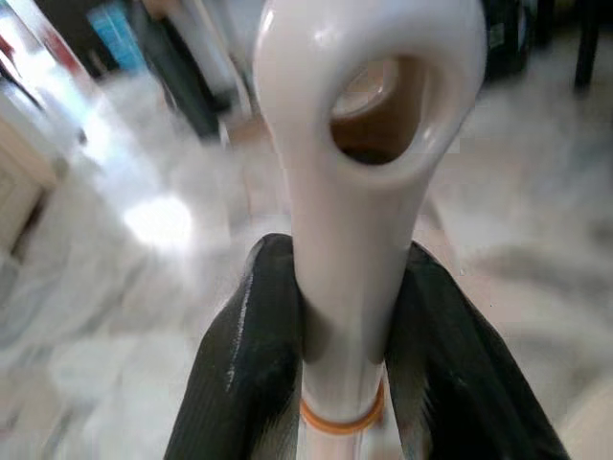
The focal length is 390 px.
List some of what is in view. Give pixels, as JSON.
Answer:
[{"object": "cream brush handle", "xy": [355, 144]}]

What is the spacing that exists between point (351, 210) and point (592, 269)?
103.9 cm

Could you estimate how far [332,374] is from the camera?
8.8 centimetres

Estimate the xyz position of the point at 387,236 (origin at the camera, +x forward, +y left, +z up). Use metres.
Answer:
(0.063, -0.012, -0.001)

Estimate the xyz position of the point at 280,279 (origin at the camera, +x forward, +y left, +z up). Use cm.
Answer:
(7.1, 0.6, -0.9)

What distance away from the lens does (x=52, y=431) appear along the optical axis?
1.012 meters

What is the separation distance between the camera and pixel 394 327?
0.081 m

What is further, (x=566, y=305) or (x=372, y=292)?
(x=566, y=305)

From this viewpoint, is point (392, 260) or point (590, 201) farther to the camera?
point (590, 201)

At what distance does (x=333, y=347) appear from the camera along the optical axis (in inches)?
3.15

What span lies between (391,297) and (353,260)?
0.014 metres

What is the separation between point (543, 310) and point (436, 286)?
3.122ft

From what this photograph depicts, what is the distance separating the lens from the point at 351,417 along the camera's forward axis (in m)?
0.103

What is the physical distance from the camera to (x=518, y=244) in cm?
96.0

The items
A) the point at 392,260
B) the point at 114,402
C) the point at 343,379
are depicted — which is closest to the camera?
the point at 392,260

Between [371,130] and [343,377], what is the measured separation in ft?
0.181

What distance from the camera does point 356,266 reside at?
0.065m

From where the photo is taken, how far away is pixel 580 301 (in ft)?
2.806
